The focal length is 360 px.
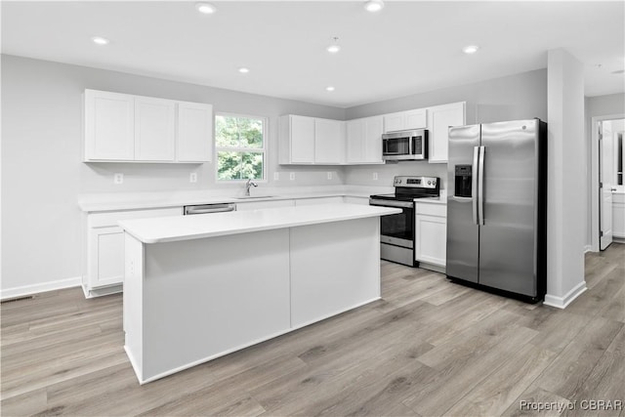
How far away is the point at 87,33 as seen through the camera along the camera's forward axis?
9.76 ft

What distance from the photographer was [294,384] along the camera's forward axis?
209cm

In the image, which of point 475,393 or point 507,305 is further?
point 507,305

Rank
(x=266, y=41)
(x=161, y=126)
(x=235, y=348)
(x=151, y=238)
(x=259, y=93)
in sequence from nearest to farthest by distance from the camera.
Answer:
(x=151, y=238) → (x=235, y=348) → (x=266, y=41) → (x=161, y=126) → (x=259, y=93)

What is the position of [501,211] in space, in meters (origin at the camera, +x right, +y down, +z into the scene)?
(1.85, 0.03, 3.49)

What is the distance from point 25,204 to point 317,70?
3343mm

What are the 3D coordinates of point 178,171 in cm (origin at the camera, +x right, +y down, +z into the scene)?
(-170, -47, 453)

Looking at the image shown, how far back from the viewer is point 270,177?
5.46m

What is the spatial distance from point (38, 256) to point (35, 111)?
147 centimetres

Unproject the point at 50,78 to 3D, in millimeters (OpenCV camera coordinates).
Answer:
(-2700, -1338, 3684)

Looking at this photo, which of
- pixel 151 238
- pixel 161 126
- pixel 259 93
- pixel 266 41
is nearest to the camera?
pixel 151 238

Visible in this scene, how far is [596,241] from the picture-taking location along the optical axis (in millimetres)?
5578

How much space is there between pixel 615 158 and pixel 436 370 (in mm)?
6967

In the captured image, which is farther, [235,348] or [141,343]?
[235,348]

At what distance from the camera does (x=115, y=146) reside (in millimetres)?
3799

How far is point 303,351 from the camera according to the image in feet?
8.13

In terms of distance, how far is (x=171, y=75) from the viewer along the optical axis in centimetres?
420

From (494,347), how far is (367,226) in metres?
1.36

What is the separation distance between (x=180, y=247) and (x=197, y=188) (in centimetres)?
266

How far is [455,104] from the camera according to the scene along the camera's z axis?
4422mm

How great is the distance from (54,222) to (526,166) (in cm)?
473

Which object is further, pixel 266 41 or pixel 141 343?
pixel 266 41

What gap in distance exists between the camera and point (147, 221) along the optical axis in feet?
8.34
